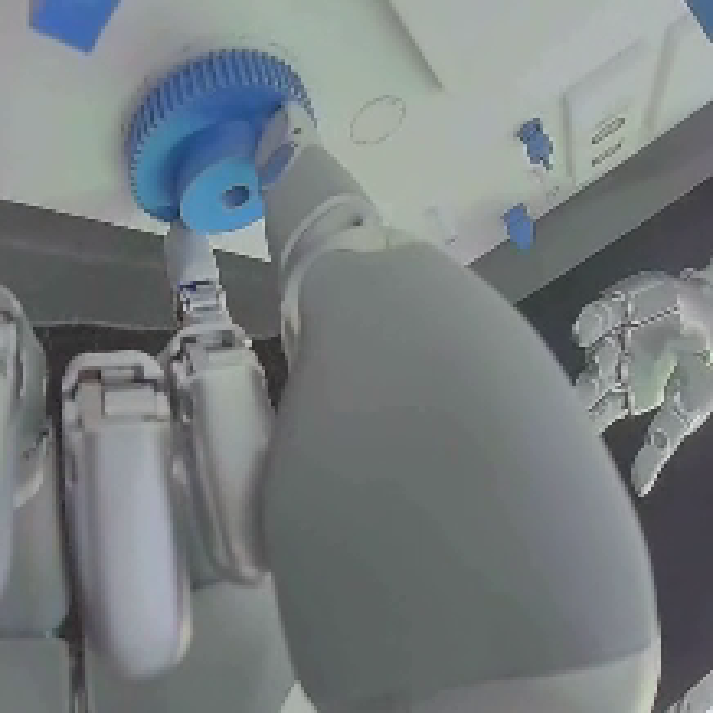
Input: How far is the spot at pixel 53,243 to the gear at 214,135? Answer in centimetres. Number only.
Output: 8.3
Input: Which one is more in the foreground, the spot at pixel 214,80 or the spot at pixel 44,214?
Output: spot at pixel 214,80
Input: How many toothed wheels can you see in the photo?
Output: Just one
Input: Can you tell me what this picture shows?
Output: A grey robotic hand grips a blue gear over a pale surface with a few other blue pieces on it, while another robotic hand is visible at the right.
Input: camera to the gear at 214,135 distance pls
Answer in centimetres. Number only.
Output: 11.0
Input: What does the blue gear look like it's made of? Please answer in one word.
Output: Plastic
